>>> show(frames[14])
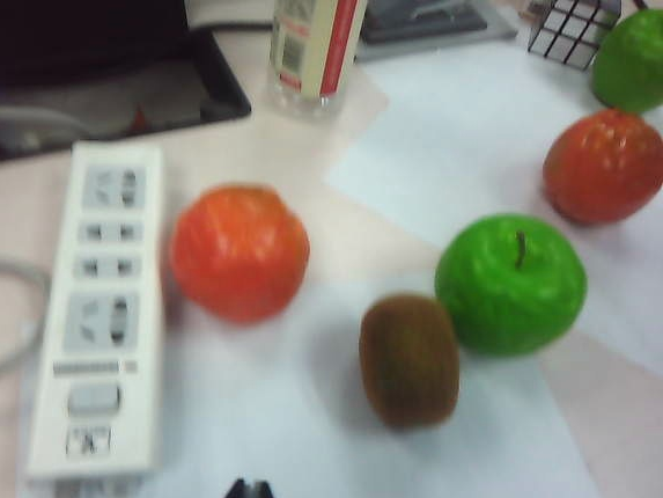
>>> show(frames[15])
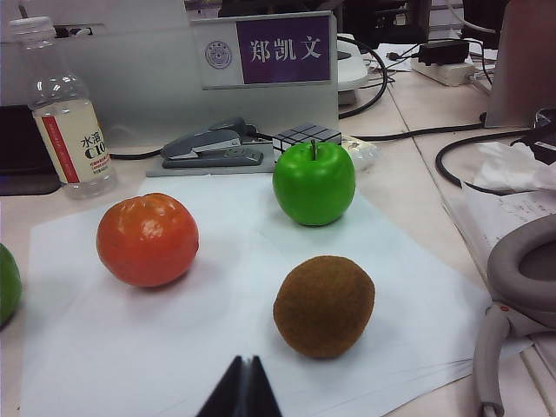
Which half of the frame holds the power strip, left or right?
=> right
